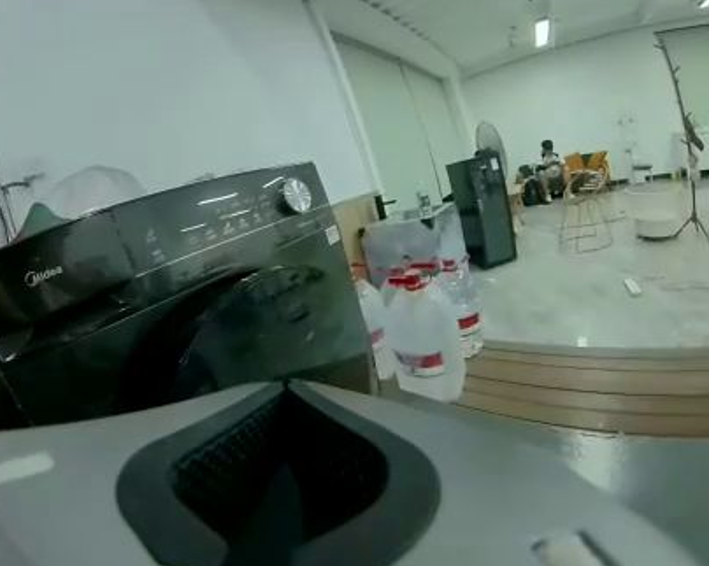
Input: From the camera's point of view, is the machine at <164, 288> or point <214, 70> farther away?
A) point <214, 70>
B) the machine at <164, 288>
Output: A
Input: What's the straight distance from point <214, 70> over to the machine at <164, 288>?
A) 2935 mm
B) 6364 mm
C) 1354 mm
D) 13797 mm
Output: C
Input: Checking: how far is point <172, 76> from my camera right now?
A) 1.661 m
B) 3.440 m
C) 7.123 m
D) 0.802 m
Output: D
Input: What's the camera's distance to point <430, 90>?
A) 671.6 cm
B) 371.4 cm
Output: B
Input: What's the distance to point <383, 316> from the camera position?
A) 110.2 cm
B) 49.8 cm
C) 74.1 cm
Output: A
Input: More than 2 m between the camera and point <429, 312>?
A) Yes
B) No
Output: B
